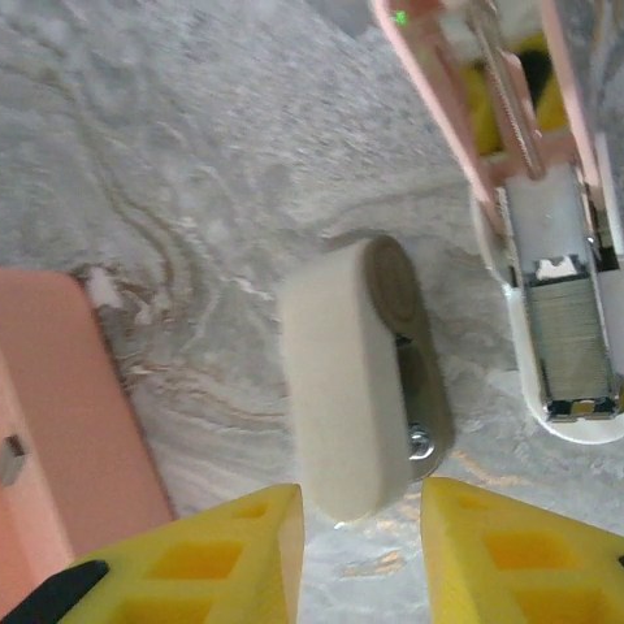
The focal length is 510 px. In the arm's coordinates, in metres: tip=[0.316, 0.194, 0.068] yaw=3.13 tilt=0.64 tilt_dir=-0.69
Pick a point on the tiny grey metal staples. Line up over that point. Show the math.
Tiny grey metal staples: at (12, 450)
Going straight down, the gripper lands at: (398, 476)
Gap right in the image: about -0.217 m
Gap up in the image: about -0.036 m (measured in the arm's xy plane; from this camera angle, the point appears above the landing spot)
Image right, in the arm's axes = (cos(yaw), sin(yaw)) = (cos(3.13), sin(3.13)) = (-1.000, 0.012)
Image up, in the arm's axes = (-sin(yaw), cos(yaw)) = (-0.012, -1.000)
Move = gap right * image right + gap up * image up = -0.217 * (-1.000, 0.012) + (-0.036) * (-0.012, -1.000) = (0.217, 0.033) m
New position = tip + move = (0.316, 0.194) + (0.217, 0.033) = (0.533, 0.227) m
Length of the move = sqrt(0.217^2 + 0.033^2) = 0.219 m
Lined up before moving (within 0.02 m)? 0.219 >= 0.02, so no
